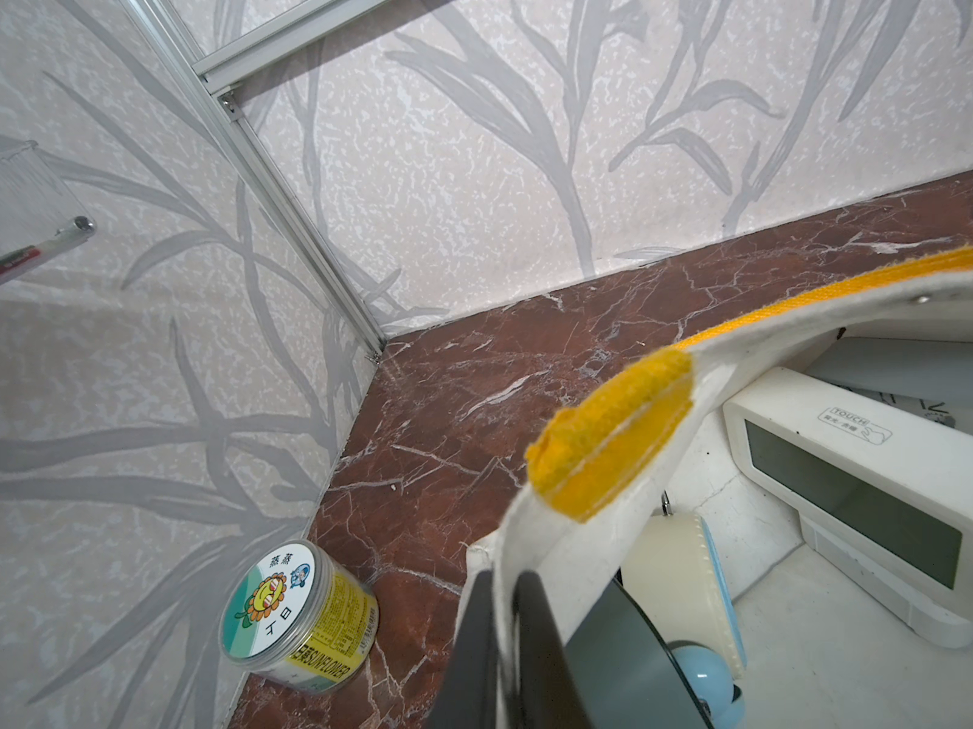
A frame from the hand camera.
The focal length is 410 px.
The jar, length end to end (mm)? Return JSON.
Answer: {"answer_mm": 112}
